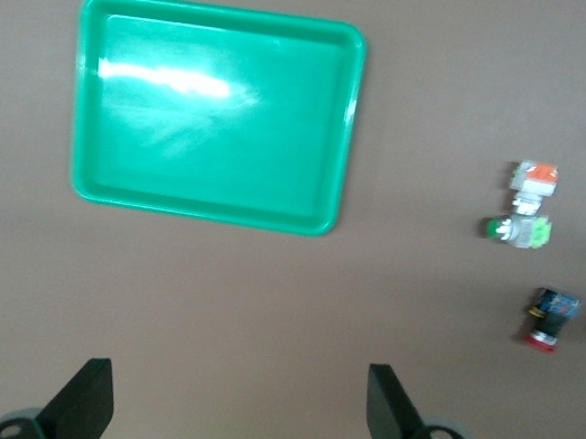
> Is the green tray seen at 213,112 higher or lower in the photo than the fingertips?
The green tray seen at 213,112 is higher in the photo.
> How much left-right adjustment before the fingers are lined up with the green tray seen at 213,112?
It comes to 59 millimetres left.
